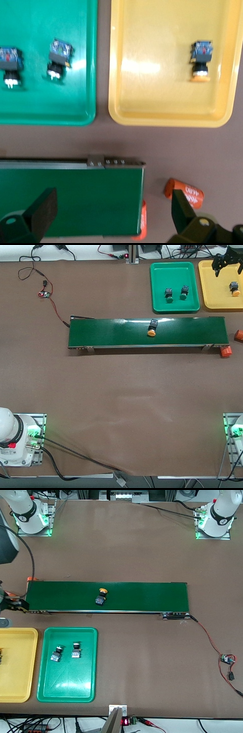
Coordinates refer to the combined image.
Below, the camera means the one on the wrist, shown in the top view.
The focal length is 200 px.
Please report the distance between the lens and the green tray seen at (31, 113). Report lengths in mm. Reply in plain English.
The z-distance from the camera to the green tray seen at (31, 113) is 409 millimeters.
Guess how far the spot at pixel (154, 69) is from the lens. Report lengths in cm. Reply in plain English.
Relative to the camera, the spot at pixel (154, 69) sits at a depth of 40.8 centimeters.
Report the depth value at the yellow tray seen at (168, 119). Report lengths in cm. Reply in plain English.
The yellow tray seen at (168, 119) sits 41.2 centimeters from the camera.
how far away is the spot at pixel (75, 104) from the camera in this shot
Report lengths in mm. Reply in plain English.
In this image, the depth of the spot at pixel (75, 104) is roughly 413 millimeters.
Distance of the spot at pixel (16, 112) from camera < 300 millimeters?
No
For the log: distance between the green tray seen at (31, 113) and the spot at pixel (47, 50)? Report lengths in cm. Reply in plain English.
Taking depth into account, the green tray seen at (31, 113) and the spot at pixel (47, 50) are 13.3 centimeters apart.
